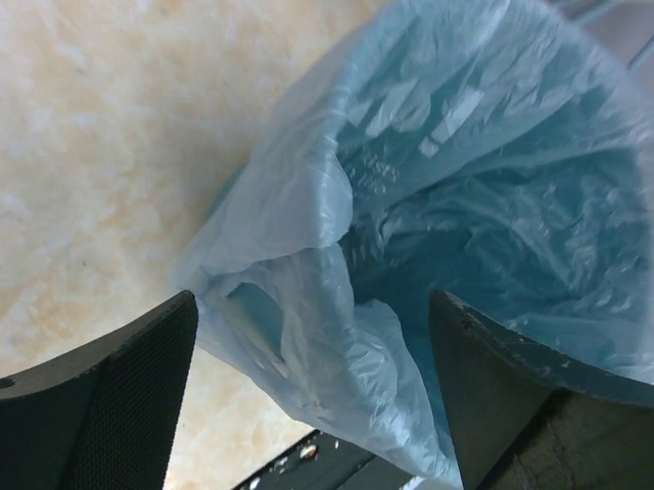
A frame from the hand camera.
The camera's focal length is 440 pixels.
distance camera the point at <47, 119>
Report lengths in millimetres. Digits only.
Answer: 352
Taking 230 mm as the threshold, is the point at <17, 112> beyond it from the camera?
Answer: Yes
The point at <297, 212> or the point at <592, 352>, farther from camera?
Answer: point at <592, 352>
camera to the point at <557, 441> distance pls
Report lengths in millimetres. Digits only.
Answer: 70
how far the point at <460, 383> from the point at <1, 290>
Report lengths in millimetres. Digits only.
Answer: 355
